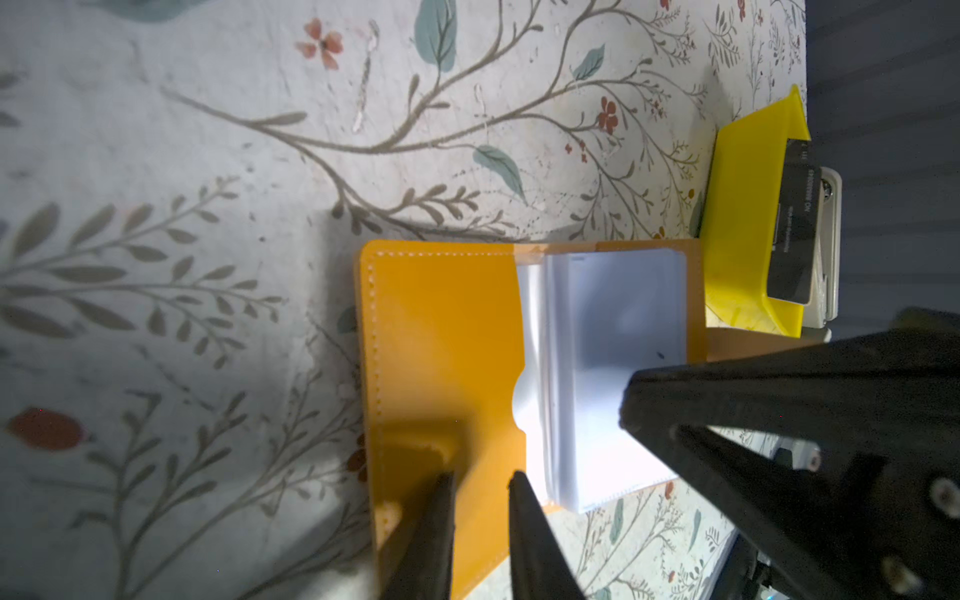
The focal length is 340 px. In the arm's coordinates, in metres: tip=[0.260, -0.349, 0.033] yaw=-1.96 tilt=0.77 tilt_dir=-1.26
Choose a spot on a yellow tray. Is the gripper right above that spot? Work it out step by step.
Yellow tray: at (751, 140)
Spot straight below the gripper: (458, 481)
Gap right in the image ≈ 0.204 m
Gap up in the image ≈ 0.143 m
Image right, in the arm's axes = (cos(yaw), sin(yaw)) = (cos(-1.96), sin(-1.96)) = (-0.379, -0.925)
Image up, in the arm's axes = (-sin(yaw), cos(yaw)) = (0.925, -0.379)
Move = gap right × image right + gap up × image up = 0.204 × (-0.379, -0.925) + 0.143 × (0.925, -0.379) = (0.055, -0.243) m
Goal = tip + move = (0.260, -0.349) + (0.055, -0.243) = (0.315, -0.592) m
Length of the move = √(0.055² + (-0.243)²) = 0.249 m
Lined up (within 0.02 m)? 0.249 ≥ 0.02, so no
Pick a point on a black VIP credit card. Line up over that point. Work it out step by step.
Black VIP credit card: at (795, 251)
Spot straight below the gripper: (458, 481)
Gap right in the image ≈ 0.214 m
Gap up in the image ≈ 0.078 m
Image right, in the arm's axes = (cos(yaw), sin(yaw)) = (cos(-1.96), sin(-1.96)) = (-0.379, -0.925)
Image up, in the arm's axes = (-sin(yaw), cos(yaw)) = (0.925, -0.379)
Move = gap right × image right + gap up × image up = 0.214 × (-0.379, -0.925) + 0.078 × (0.925, -0.379) = (-0.009, -0.228) m
Goal = tip + move = (0.260, -0.349) + (-0.009, -0.228) = (0.251, -0.577) m
Length of the move = √((-0.009)² + (-0.228)²) = 0.228 m
Lined up before moving (within 0.02 m)? 0.228 ≥ 0.02, so no
